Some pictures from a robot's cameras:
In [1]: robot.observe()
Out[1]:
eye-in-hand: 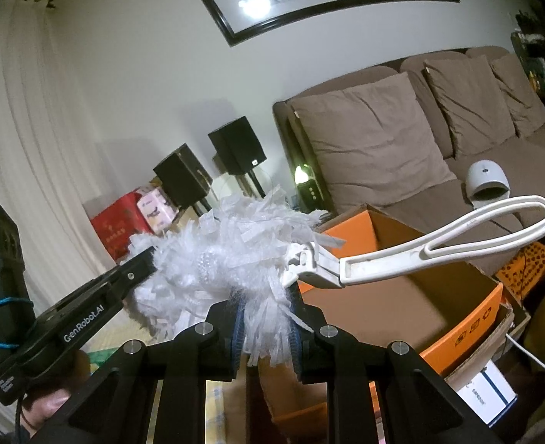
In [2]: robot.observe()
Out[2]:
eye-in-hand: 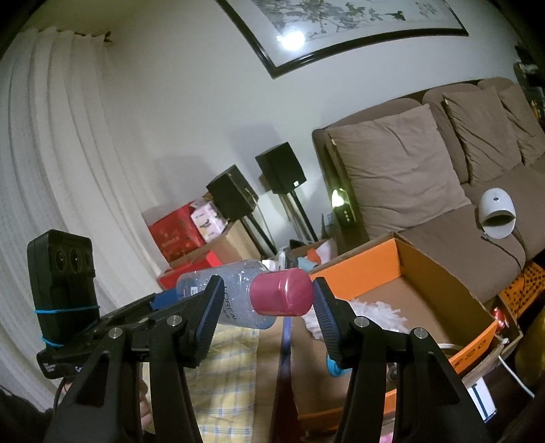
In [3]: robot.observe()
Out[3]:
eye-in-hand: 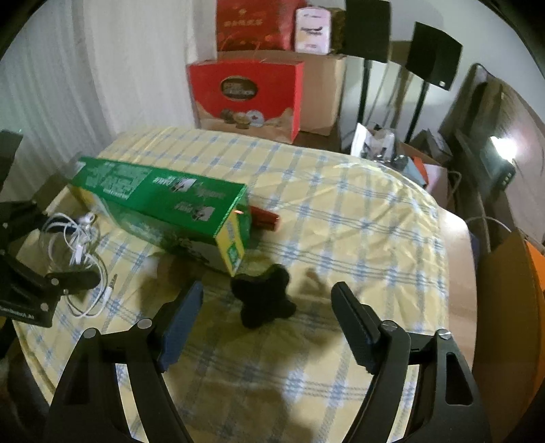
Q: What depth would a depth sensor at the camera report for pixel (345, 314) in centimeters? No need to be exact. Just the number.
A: 9
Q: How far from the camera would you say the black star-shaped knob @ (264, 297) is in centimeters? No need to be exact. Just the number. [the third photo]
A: 13
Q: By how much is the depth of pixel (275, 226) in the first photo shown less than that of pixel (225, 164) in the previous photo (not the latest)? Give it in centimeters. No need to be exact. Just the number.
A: 109
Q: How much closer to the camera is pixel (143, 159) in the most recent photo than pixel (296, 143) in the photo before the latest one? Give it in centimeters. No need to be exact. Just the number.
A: 85
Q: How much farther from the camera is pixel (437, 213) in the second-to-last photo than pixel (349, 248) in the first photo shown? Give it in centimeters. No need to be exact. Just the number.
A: 23
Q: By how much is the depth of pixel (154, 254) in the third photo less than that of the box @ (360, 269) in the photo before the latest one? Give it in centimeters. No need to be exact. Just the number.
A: 24
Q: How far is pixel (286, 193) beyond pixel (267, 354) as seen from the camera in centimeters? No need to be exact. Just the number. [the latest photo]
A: 8
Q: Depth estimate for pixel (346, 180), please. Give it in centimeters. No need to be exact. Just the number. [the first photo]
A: 81
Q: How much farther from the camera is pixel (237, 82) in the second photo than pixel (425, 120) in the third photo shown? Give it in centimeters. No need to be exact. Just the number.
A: 34
